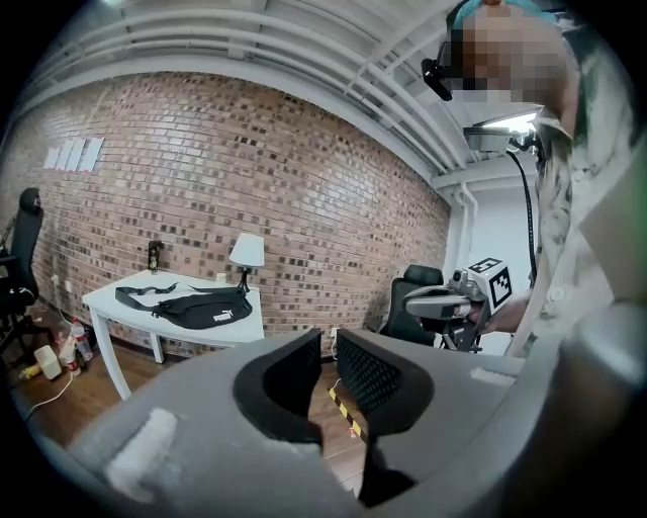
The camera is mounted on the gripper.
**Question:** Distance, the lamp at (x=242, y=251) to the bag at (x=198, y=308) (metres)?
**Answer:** 0.402 m

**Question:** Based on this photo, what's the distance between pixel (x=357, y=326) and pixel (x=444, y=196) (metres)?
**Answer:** 2.342 m

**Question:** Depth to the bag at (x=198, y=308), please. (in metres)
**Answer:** 0.474 m

